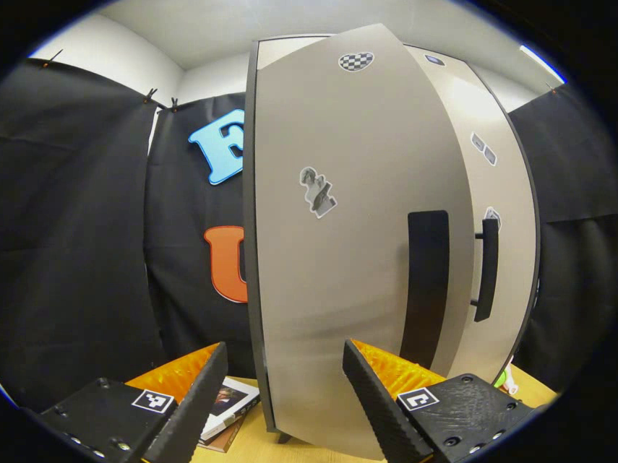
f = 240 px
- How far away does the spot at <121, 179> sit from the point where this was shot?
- 62.3 cm.
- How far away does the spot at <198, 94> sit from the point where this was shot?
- 85.8 cm.
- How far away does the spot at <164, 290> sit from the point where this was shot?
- 74.8 cm.
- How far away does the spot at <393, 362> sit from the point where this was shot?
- 10.2 cm.
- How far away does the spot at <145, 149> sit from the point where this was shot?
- 71.6 cm.
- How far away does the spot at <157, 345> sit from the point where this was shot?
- 64.9 cm.
